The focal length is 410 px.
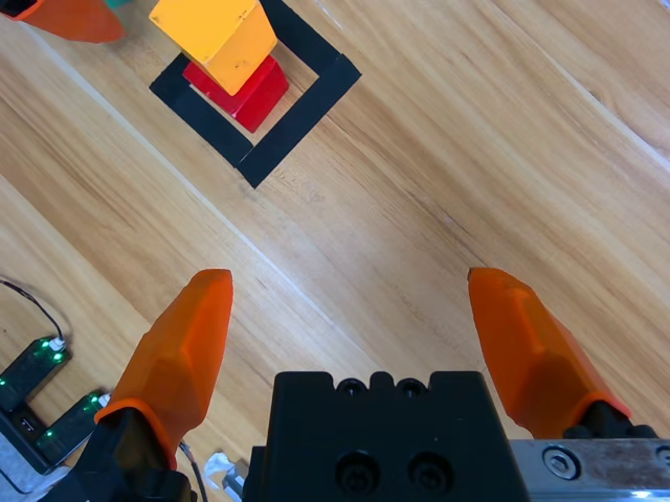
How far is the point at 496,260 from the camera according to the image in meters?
0.265

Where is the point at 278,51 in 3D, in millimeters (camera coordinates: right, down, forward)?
(-37, -138, 270)

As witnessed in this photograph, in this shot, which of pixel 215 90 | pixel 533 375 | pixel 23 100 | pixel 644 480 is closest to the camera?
pixel 644 480

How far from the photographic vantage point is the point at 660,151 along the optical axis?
9.94 inches

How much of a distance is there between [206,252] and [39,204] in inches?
5.05

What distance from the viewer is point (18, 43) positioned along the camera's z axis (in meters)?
0.285

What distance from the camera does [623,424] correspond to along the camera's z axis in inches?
3.32

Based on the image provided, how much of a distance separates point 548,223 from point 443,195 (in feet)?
0.226

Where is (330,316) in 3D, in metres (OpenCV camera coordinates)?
(-0.003, 0.038, 0.276)

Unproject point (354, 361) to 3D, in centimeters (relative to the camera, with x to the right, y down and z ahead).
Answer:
(1.3, 6.8, 27.6)

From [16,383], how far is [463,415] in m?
0.329

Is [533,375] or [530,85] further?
[530,85]

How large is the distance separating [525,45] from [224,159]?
20.7 cm

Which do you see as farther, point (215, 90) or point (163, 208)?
point (163, 208)

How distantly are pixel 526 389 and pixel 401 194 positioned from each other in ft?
0.588

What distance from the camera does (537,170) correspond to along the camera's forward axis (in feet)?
0.852

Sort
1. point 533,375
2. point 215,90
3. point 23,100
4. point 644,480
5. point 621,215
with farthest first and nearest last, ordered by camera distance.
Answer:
point 23,100, point 621,215, point 215,90, point 533,375, point 644,480

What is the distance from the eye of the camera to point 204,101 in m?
0.276

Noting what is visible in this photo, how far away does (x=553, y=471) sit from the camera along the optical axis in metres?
0.072

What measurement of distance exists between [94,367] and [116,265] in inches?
2.99

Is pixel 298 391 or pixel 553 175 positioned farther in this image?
pixel 553 175

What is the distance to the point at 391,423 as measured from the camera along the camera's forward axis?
72 millimetres

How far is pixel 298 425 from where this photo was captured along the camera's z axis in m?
0.071
